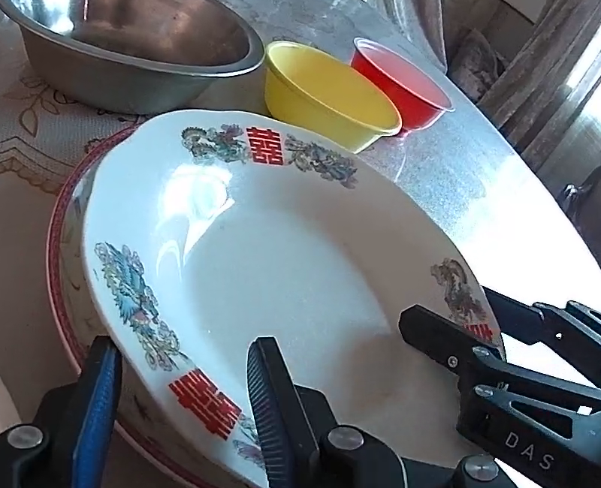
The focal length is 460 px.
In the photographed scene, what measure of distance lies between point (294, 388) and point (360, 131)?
0.232 metres

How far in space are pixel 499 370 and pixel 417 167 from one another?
268mm

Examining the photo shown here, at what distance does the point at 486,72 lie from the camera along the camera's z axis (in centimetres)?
247.9

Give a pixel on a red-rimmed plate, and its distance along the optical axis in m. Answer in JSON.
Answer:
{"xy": [66, 275], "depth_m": 0.126}

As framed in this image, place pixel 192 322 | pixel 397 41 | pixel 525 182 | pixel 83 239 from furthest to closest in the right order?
pixel 397 41, pixel 525 182, pixel 192 322, pixel 83 239

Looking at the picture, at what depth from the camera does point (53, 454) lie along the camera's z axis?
6.6 cm

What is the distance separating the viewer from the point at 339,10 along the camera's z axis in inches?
28.64

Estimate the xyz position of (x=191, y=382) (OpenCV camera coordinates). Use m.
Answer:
(-0.029, 0.039, 0.122)

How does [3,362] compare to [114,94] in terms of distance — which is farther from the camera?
[114,94]

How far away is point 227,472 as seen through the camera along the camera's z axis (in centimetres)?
10.7

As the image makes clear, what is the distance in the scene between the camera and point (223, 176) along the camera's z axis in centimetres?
20.5

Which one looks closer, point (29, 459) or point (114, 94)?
point (29, 459)

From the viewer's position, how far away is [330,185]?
23.6 cm

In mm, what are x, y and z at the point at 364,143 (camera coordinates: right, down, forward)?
(47, -70, 319)

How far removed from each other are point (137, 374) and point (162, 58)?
25.1 centimetres

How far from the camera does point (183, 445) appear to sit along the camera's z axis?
107mm

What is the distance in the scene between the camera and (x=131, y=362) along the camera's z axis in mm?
110

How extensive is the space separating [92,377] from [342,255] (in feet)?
0.528
